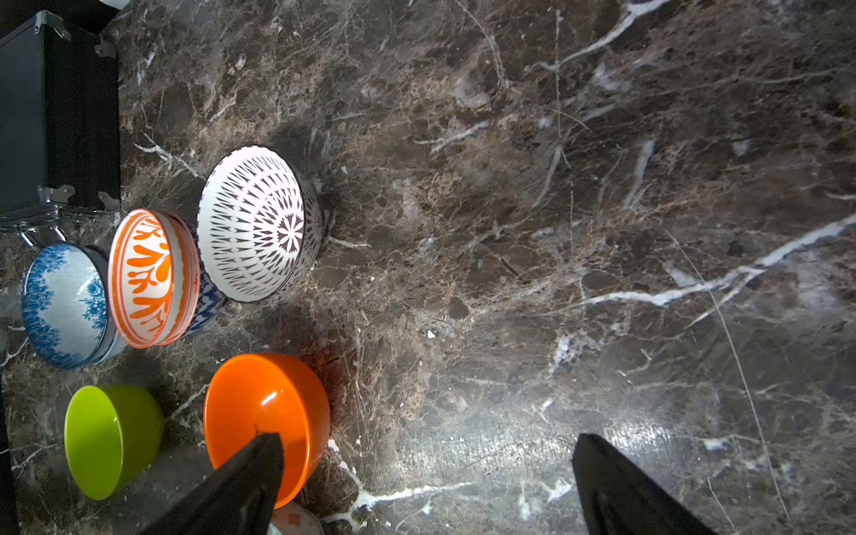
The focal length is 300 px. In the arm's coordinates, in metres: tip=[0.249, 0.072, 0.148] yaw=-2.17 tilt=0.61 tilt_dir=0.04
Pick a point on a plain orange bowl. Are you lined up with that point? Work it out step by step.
Plain orange bowl: pixel (265, 394)
Where the gripper would land if lowered straight down: (498, 351)
Gap right in the image: about -0.203 m
Gap up in the image: about -0.050 m
Image right, in the arm's axes = (cos(yaw), sin(yaw)) = (cos(-2.17), sin(-2.17)) = (-0.564, -0.826)
Image up, in the arm's axes = (-sin(yaw), cos(yaw)) = (0.826, -0.564)
Move = gap right * image right + gap up * image up = -0.203 * (-0.564, -0.826) + (-0.050) * (0.826, -0.564) = (0.073, 0.196) m
New position = tip + move = (0.249, 0.072) + (0.073, 0.196) = (0.322, 0.268) m
Distance to move = sqrt(0.073^2 + 0.196^2) = 0.209 m
Lined up (within 0.02 m)? 0.209 >= 0.02, so no
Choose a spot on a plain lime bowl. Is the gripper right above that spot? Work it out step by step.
Plain lime bowl: pixel (117, 404)
Where the gripper would land if lowered straight down: (498, 351)
Gap right in the image: about -0.381 m
Gap up in the image: about -0.075 m
Image right, in the arm's axes = (cos(yaw), sin(yaw)) = (cos(-2.17), sin(-2.17)) = (-0.564, -0.826)
Image up, in the arm's axes = (-sin(yaw), cos(yaw)) = (0.826, -0.564)
Move = gap right * image right + gap up * image up = -0.381 * (-0.564, -0.826) + (-0.075) * (0.826, -0.564) = (0.153, 0.357) m
New position = tip + move = (0.249, 0.072) + (0.153, 0.357) = (0.402, 0.429) m
Distance to move = sqrt(0.153^2 + 0.357^2) = 0.388 m
Lined up (within 0.02 m)? 0.388 >= 0.02, so no
